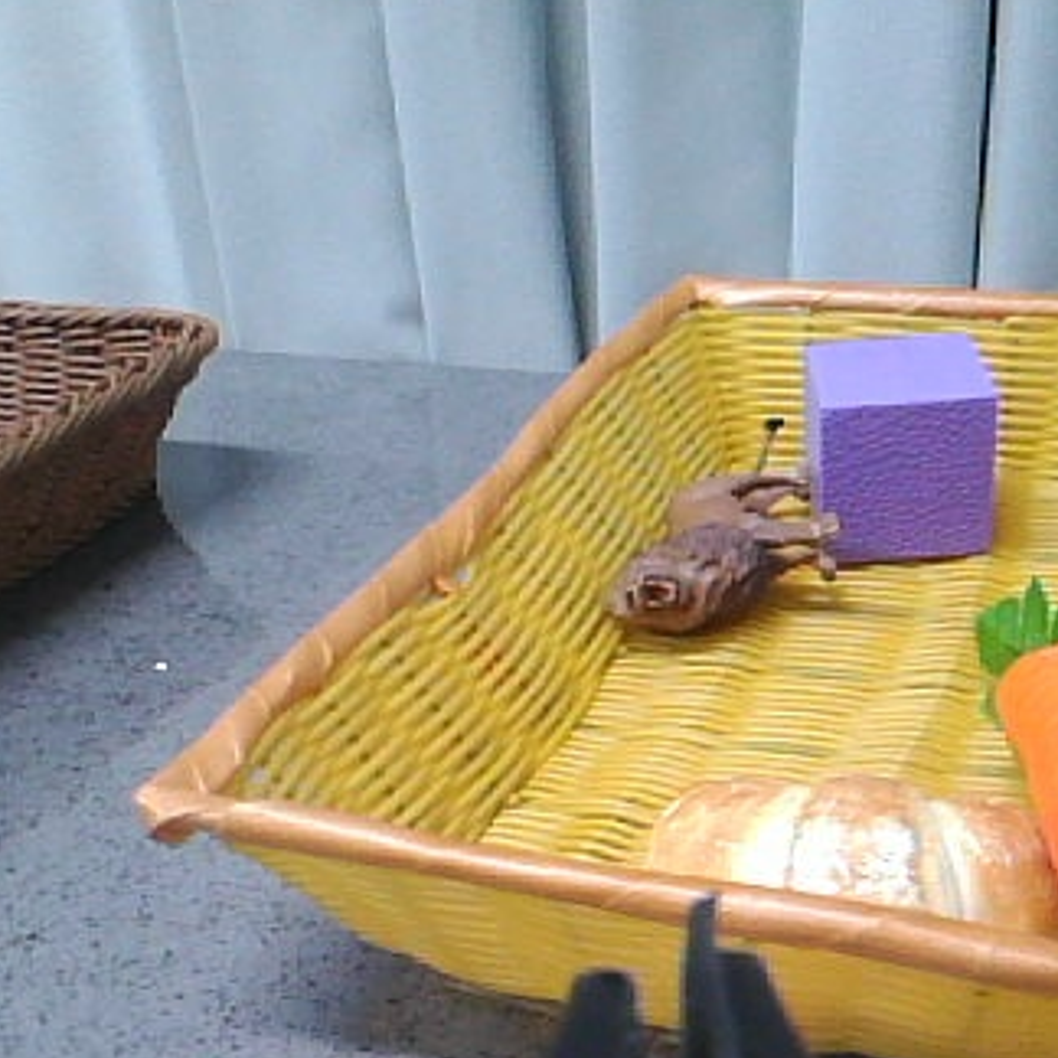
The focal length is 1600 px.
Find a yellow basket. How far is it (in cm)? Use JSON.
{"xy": [462, 759], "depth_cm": 44.2}
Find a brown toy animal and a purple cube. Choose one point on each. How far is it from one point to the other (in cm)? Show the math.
Brown toy animal: pixel (729, 546), depth ~ 52.3 cm
Purple cube: pixel (902, 409), depth ~ 53.6 cm
Offset across the image ~ 7.5 cm
Depth offset = 53.6 - 52.3 = 1.3 cm
Total distance = sqrt(offset across the image**2 + depth offset**2) = sqrt(7.5**2 + 1.3**2) = 7.6 cm
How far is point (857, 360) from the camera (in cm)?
57.1
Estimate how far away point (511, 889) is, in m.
0.32
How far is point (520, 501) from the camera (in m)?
0.52
